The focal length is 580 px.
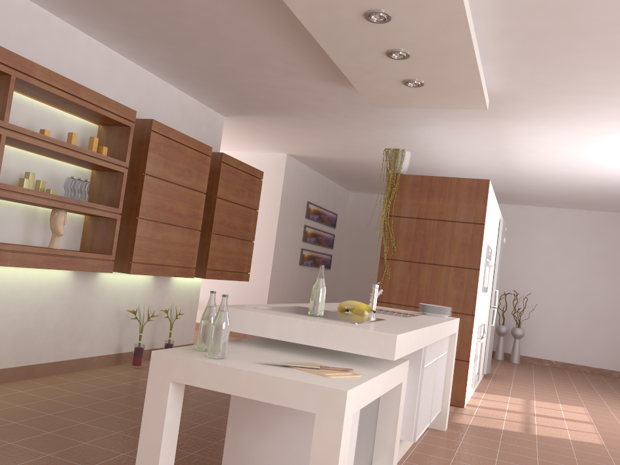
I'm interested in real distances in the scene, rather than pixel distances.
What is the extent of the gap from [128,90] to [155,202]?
960 millimetres

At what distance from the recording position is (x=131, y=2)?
11.8ft

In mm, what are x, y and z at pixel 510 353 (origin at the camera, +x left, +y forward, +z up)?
(-3210, 9315, -1928)

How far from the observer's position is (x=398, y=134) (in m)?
5.99

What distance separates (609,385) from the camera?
779 cm

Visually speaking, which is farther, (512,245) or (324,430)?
(512,245)

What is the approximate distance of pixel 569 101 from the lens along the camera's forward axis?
171 inches

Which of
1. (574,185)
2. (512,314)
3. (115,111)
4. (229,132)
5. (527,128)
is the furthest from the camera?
(512,314)

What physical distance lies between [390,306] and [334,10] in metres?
2.99

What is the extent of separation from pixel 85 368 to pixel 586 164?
529 cm

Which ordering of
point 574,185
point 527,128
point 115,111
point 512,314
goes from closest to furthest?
point 115,111
point 527,128
point 574,185
point 512,314

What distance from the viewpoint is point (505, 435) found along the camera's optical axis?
4211mm

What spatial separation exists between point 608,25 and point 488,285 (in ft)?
12.1

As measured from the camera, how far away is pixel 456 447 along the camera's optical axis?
3.72 m

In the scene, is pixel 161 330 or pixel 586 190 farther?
pixel 586 190

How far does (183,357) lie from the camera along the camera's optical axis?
203cm

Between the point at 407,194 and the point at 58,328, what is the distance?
3.14 m

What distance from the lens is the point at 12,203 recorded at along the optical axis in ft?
12.2

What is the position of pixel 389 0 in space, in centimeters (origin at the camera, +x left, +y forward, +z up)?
(-39, 286, 113)

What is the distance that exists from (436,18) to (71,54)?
8.58ft

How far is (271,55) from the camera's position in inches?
165

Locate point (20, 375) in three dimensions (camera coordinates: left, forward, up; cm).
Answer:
(198, 397, -98)

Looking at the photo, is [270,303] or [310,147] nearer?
[310,147]
